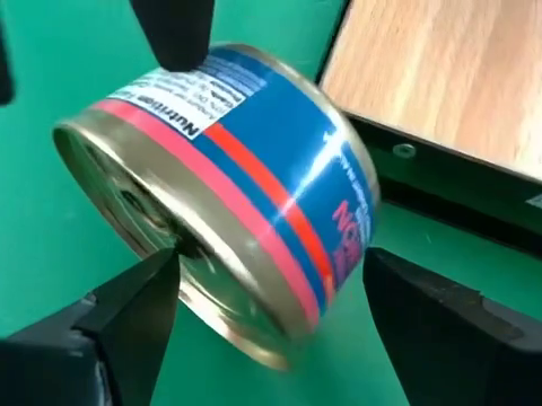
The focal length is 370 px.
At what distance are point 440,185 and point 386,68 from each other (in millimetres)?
50

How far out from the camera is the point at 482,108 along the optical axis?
5.18 inches

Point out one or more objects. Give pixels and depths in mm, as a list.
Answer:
- gold lid (146, 230): 121 mm

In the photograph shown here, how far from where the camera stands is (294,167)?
0.088 metres

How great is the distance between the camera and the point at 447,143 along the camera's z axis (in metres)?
0.123

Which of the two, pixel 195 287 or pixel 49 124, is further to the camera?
pixel 49 124

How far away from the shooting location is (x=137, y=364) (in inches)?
2.84

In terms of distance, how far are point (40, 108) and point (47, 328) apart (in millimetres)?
144

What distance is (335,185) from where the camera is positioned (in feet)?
0.306

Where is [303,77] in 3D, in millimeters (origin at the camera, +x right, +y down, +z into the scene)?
(8, -33, 97)

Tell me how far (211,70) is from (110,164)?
3.5cm

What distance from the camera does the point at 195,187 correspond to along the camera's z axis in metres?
0.080

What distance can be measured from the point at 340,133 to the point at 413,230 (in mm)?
87

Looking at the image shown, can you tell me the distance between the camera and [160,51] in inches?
3.84

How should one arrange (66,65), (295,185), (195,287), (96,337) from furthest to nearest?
(66,65) → (195,287) → (295,185) → (96,337)

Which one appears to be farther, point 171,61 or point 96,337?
point 171,61

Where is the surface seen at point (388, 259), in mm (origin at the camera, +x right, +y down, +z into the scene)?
(31, 15, 101)

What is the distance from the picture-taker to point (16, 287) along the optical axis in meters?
0.136
